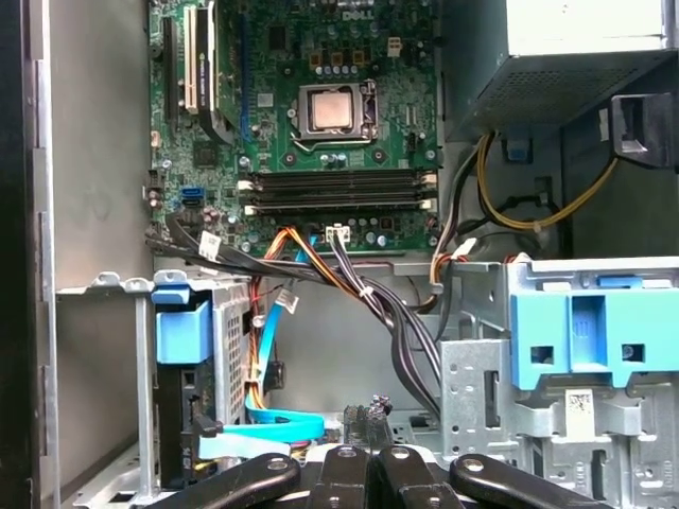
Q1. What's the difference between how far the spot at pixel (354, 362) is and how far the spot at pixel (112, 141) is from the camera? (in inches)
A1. 2.6 in.

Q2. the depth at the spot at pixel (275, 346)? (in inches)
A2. 13.5 in.

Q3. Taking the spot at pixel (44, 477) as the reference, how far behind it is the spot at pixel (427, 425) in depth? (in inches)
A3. 6.0 in.

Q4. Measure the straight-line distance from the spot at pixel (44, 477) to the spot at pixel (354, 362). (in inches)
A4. 9.1 in.

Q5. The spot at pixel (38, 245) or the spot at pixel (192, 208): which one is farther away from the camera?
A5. The spot at pixel (192, 208).

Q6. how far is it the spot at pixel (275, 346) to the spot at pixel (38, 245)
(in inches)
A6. 7.3 in.

